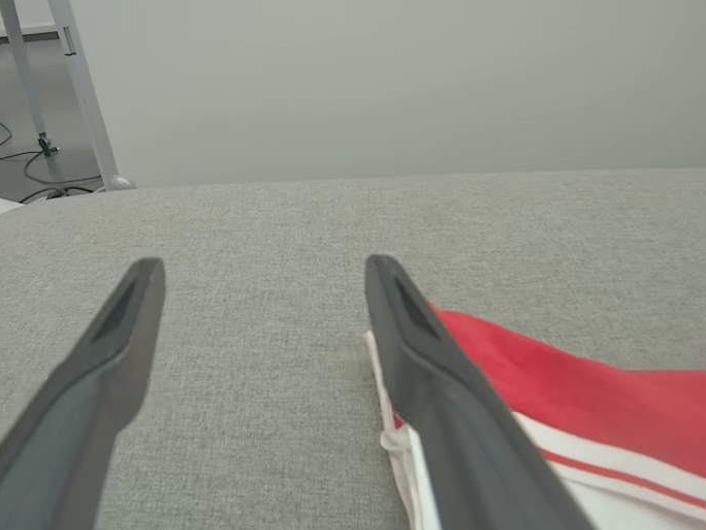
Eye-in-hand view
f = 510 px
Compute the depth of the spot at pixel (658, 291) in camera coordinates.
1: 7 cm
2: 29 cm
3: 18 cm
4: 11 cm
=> 2
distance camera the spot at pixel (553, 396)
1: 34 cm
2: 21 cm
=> 2
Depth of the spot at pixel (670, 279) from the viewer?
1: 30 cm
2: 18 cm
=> 1
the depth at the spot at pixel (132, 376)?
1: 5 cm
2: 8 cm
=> 2
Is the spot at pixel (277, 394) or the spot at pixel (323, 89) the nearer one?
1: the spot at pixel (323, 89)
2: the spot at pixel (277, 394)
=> 2
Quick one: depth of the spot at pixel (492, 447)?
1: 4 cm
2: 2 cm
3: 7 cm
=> 3
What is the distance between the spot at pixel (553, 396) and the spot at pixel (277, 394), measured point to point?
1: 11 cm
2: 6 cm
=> 1
